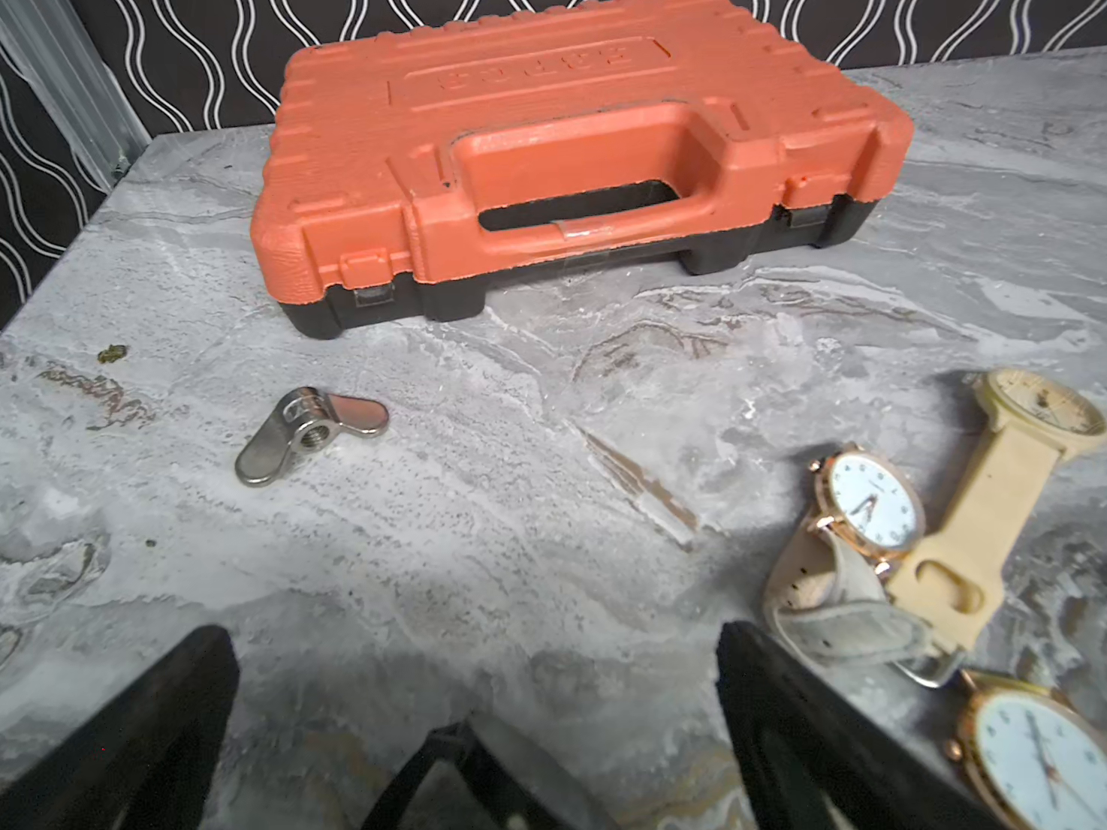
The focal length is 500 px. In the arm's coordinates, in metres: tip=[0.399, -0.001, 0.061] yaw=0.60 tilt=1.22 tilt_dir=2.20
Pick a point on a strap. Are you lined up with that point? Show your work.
Strap: pixel (837, 621)
Where the gripper would land, going straight down: (495, 718)
Gap right in the picture ≈ 0.087 m
Gap up in the picture ≈ 0.013 m
Picture right, in the arm's axes = (cos(yaw), sin(yaw)) = (cos(0.60), sin(0.60)) = (0.825, 0.565)
Picture up, in the arm's axes = (-sin(yaw), cos(yaw)) = (-0.565, 0.825)
Move = gap right × picture right + gap up × picture up = 0.087 × (0.825, 0.565) + 0.013 × (-0.565, 0.825) = (0.064, 0.060) m
New position = tip + move = (0.399, -0.001) + (0.064, 0.060) = (0.463, 0.059) m
Length of the move = √(0.064² + 0.060²) = 0.088 m
Lined up (within 0.02 m)? 0.088 ≥ 0.02, so no
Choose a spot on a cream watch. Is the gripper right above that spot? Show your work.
Cream watch: pixel (1053, 780)
Where the gripper would land, going straight down: (495, 718)
Gap right in the picture ≈ 0.129 m
Gap up in the picture ≈ -0.014 m
Picture right, in the arm's axes = (cos(yaw), sin(yaw)) = (cos(0.60), sin(0.60)) = (0.825, 0.565)
Picture up, in the arm's axes = (-sin(yaw), cos(yaw)) = (-0.565, 0.825)
Move = gap right × picture right + gap up × picture up = 0.129 × (0.825, 0.565) + (-0.014) × (-0.565, 0.825) = (0.114, 0.061) m
New position = tip + move = (0.399, -0.001) + (0.114, 0.061) = (0.513, 0.060) m
Length of the move = √(0.114² + 0.061²) = 0.129 m
Lined up (within 0.02 m)? 0.129 ≥ 0.02, so no
